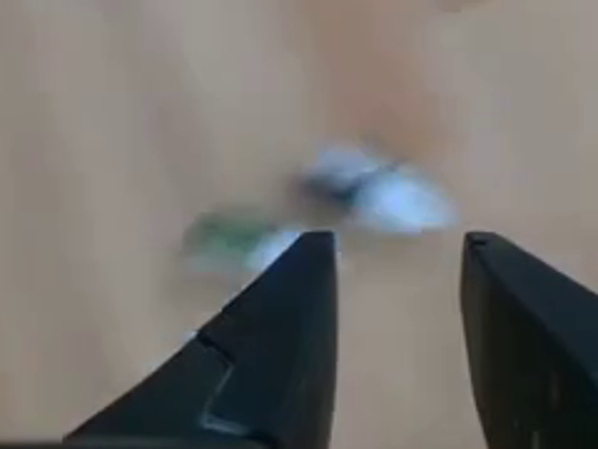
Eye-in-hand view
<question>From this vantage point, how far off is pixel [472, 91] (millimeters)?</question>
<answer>285 mm</answer>
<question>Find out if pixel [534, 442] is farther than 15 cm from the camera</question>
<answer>no</answer>
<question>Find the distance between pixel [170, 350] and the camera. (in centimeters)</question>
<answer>27.9 cm</answer>
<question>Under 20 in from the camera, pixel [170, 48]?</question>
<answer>yes</answer>
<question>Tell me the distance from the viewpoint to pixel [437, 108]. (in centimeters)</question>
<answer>28.6 cm</answer>
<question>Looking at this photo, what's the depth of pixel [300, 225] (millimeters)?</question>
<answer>283 mm</answer>
